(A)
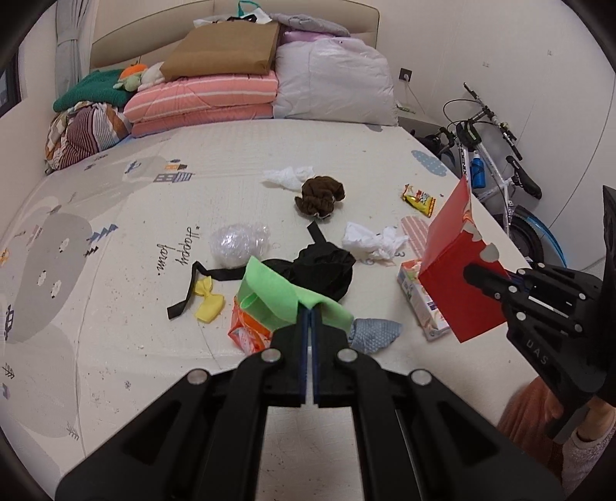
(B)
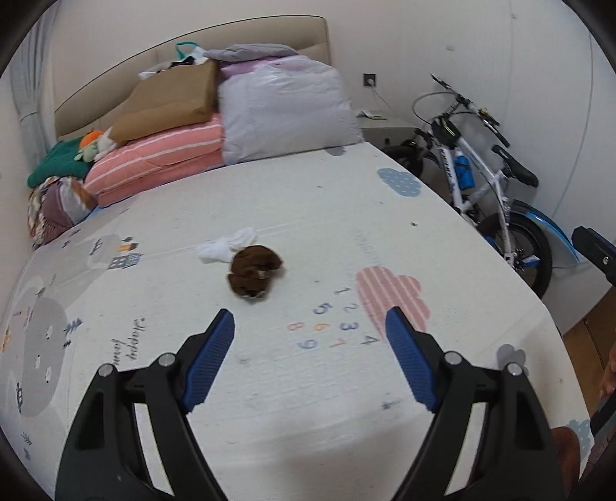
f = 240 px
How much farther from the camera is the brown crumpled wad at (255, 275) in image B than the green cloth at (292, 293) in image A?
221 millimetres
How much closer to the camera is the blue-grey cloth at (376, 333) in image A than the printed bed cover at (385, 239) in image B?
194 millimetres
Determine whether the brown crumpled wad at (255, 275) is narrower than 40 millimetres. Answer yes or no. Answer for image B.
no
